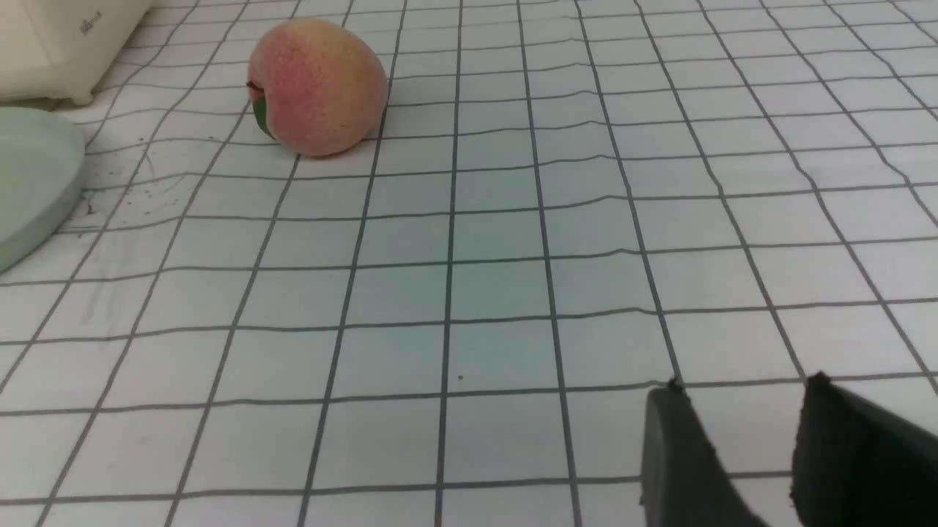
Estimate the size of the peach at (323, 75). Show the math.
True span ~ 7.5 cm
Endpoints: (282, 145), (350, 32)
Apparent span = sqrt((350 - 282)**2 + (145 - 32)**2) = 132 px
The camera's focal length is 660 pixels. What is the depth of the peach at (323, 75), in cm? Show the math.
Depth = focal length * true span / apparent span = 660 * 7.5 / 132 = 37.5 cm
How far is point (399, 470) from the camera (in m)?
0.25
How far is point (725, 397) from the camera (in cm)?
26.0
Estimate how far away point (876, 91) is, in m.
0.42
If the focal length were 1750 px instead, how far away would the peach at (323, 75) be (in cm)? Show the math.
Depth = focal length * true span / apparent span = 1750 * 7.5 / 132 = 99.4 cm
